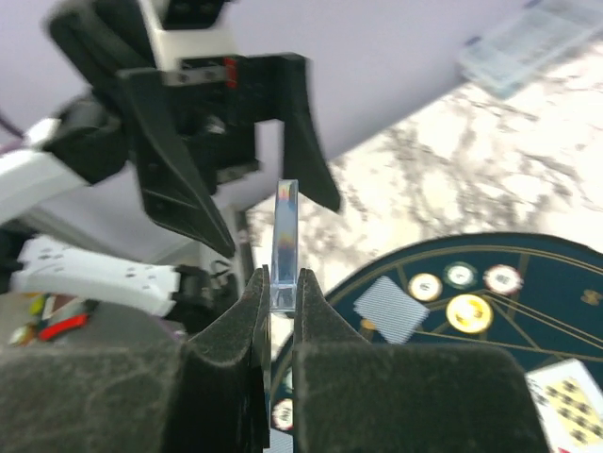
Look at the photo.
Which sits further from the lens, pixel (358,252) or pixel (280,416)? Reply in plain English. When pixel (280,416) and pixel (358,252) are compared by camera distance, the farther is pixel (358,252).
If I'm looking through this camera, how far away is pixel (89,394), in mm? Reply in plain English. Pixel (89,394) has a depth from the camera of 31 millimetres.
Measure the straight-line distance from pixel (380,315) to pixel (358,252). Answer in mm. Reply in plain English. The Euclidean distance from pixel (380,315) to pixel (358,252) measures 120 millimetres.
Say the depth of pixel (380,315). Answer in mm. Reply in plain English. In this image, the depth of pixel (380,315) is roughly 530 millimetres.
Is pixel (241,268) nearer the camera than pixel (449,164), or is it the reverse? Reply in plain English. Between pixel (241,268) and pixel (449,164), the lens is nearest to pixel (449,164).
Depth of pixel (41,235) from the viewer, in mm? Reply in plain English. The distance between the camera and pixel (41,235) comes out to 476 millimetres.
